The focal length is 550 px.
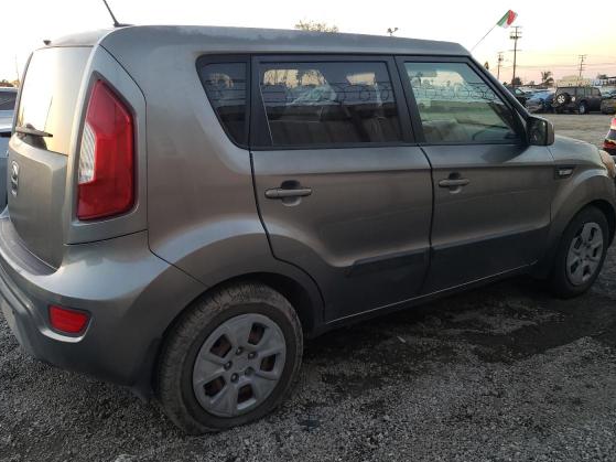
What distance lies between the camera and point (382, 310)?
2.92 meters

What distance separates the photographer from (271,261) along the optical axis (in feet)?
7.66

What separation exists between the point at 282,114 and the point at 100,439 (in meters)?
1.62

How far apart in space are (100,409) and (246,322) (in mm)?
885

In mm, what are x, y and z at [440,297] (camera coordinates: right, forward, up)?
(751, 3174, -376)

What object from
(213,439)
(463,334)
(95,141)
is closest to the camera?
(95,141)

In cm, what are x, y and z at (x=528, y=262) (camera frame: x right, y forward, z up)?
(141, 359, -20)

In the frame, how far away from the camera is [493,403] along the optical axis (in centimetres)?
270

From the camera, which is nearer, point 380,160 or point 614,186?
point 380,160

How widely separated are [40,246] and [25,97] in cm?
92

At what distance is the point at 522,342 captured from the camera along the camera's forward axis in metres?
3.36

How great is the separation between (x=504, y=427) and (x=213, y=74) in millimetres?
1992

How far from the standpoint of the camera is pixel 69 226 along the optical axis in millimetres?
2034

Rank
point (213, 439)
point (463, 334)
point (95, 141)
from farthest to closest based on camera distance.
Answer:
point (463, 334) → point (213, 439) → point (95, 141)

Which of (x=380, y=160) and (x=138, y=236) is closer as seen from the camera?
(x=138, y=236)

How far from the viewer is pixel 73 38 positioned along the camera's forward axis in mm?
2344

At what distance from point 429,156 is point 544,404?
1.33 meters

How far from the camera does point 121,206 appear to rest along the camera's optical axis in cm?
201

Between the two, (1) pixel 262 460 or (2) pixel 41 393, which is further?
(2) pixel 41 393

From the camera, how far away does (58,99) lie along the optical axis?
88.9 inches

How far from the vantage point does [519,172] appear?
329cm

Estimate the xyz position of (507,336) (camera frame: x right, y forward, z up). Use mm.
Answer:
(1217, 3426, -646)

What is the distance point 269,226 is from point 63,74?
1079mm
